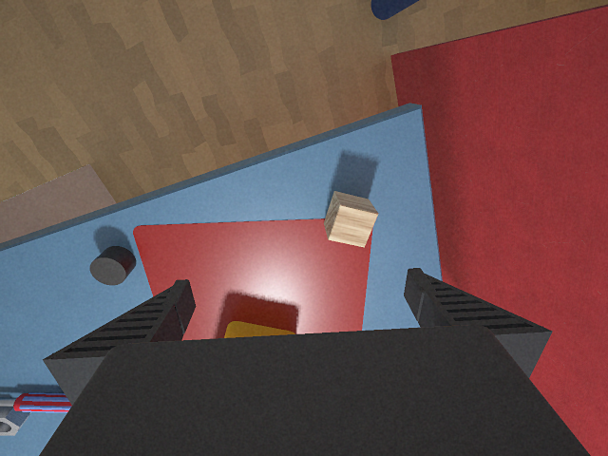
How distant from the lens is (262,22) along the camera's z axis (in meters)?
0.938

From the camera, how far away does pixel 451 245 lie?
987 millimetres

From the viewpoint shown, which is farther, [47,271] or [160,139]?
[160,139]

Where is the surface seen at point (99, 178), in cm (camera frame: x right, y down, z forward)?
(-80.3, -19.6, 113.5)

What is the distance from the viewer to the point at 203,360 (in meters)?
0.078

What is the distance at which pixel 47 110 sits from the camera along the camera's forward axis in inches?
40.09

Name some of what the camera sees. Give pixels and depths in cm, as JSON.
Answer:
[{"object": "block", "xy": [350, 219], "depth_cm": 24.3}, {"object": "nut", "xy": [12, 420], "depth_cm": 36.3}, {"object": "cap", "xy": [113, 265], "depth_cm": 26.6}, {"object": "screwdriver", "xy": [38, 403], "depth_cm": 35.5}]

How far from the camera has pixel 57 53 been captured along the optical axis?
94.4cm

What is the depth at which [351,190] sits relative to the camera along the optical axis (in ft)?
0.880

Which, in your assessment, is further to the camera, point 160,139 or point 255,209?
point 160,139

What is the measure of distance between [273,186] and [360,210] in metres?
0.081

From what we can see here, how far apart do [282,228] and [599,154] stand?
0.442m

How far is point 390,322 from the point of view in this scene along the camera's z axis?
1.143 ft

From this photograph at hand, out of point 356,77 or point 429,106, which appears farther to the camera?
point 356,77

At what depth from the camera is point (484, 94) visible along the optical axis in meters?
0.579

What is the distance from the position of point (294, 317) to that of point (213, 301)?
9.4 cm

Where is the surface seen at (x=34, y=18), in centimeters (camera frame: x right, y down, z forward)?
(-83.7, -65.1, 90.0)

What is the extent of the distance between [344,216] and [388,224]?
0.068 m
